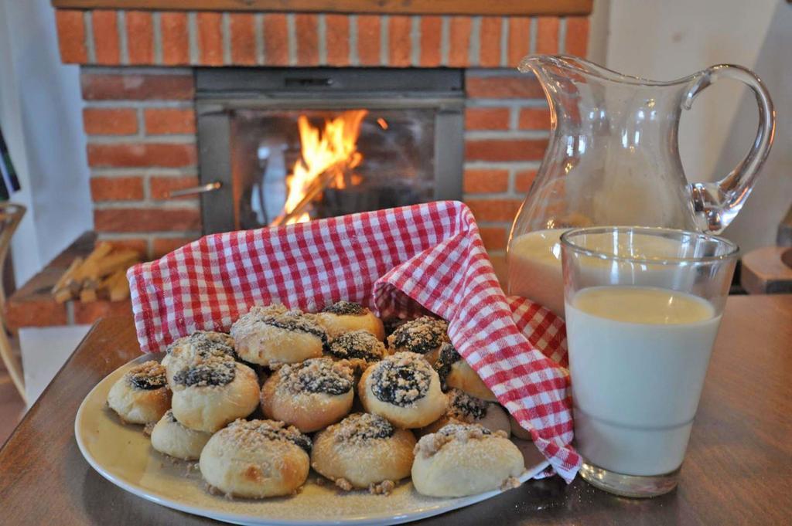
If I'm looking through this camera, how far away is the surface at 641,105? Answer in a sentence.
I'd estimate 711 millimetres.

Tell me the distance from the viewpoint to the surface at 328,262. Tell me briefly.
Around 765 millimetres.

How far is the glass pitcher from me, looking through this camera? Tell me briefly.
727 millimetres, roughly.

So how far away from us is the glass of milk in this picture? Tell me briefly.
Around 590 millimetres.

In terms of depth, which comes first from the camera: the red and white checkered cloth or the baked bun at 465,462? Answer in a sentence.
The baked bun is closest.

